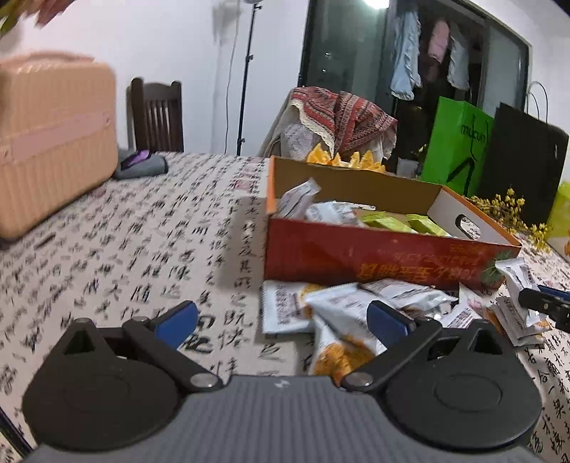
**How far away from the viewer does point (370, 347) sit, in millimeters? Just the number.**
160

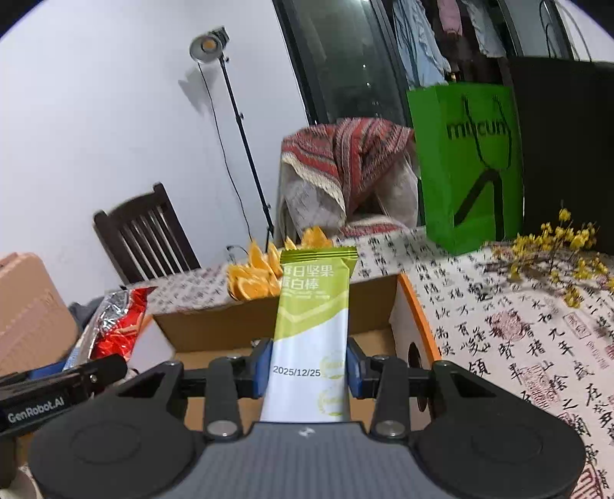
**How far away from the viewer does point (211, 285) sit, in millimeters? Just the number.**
559

